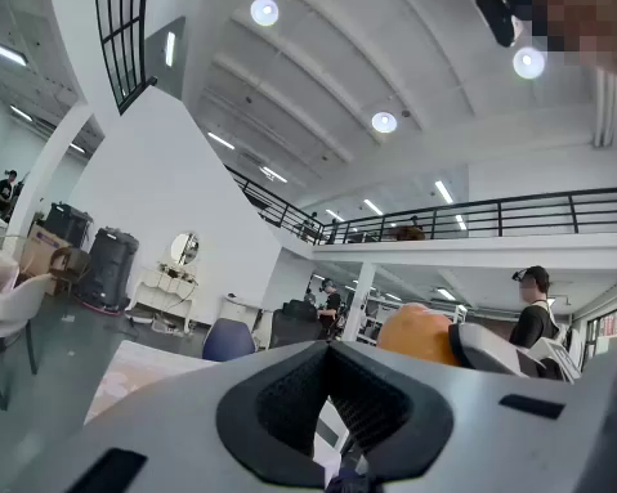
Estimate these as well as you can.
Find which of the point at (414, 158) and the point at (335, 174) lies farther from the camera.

the point at (335, 174)

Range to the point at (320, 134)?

5.38 meters

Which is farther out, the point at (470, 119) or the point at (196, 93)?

the point at (196, 93)

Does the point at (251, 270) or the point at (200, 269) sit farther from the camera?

the point at (251, 270)

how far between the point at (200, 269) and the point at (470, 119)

6.59 meters

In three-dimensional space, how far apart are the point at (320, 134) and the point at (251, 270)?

4.47 meters

